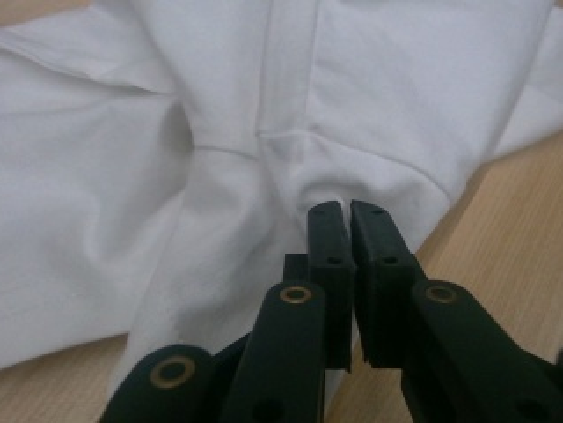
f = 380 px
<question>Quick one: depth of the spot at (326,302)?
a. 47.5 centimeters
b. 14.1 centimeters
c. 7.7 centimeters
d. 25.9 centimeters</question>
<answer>c. 7.7 centimeters</answer>
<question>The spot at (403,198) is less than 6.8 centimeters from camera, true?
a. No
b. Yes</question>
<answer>a. No</answer>
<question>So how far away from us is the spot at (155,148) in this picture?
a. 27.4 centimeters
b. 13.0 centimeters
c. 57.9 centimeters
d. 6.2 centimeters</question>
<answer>b. 13.0 centimeters</answer>
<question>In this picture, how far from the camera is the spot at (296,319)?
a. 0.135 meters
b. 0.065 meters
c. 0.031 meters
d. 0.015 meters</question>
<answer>b. 0.065 meters</answer>
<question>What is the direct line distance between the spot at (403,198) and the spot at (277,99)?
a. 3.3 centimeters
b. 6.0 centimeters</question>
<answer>b. 6.0 centimeters</answer>
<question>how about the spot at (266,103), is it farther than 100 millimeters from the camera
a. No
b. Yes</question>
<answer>b. Yes</answer>
